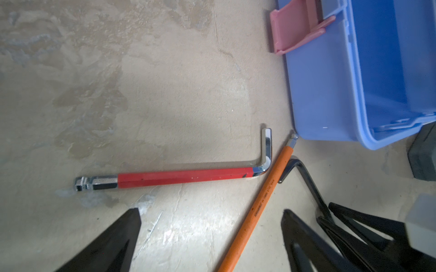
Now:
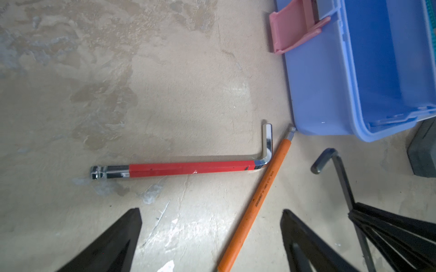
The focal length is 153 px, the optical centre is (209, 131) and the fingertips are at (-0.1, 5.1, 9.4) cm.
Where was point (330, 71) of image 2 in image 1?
[334, 74]
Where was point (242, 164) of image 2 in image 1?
[239, 171]
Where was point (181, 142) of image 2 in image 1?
[175, 148]
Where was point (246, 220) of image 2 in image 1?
[244, 231]
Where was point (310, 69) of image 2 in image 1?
[312, 71]
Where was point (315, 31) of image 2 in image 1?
[318, 31]
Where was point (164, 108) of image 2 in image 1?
[156, 113]
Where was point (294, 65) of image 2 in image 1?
[295, 66]
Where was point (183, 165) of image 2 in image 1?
[177, 174]
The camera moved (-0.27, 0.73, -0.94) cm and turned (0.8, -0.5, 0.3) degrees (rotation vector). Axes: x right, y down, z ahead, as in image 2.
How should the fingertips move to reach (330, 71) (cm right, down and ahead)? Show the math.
Same point in image 1: (334, 74)
Lens distortion: small
Without the rotation = (334, 74) rotated by (-0.8, 0.5, -0.3) degrees = (335, 75)
Disparity in x = 335 - 330 = 5 px, too small to triangulate
Depth by eye ~ 15.6 cm
Right of the camera ~ 12.4 cm
Down from the camera ~ -5.8 cm
From the fingertips = (right, down, depth) - fingertips = (12.4, -5.8, 15.6) - (-0.1, 5.1, 9.4) = (12.5, -10.9, 6.2) cm
Between the fingers? no
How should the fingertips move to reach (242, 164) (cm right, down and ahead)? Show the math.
Same point in image 1: (239, 171)
Lens distortion: small
Without the rotation = (239, 171) rotated by (-0.8, 0.5, -0.3) degrees = (241, 173)
Disparity in y = 173 - 164 = 9 px, too small to triangulate
Depth by eye ~ 16.6 cm
Right of the camera ~ 3.6 cm
Down from the camera ~ 3.4 cm
From the fingertips = (right, down, depth) - fingertips = (3.6, 3.4, 16.6) - (-0.1, 5.1, 9.4) = (3.7, -1.7, 7.2) cm
Between the fingers? no
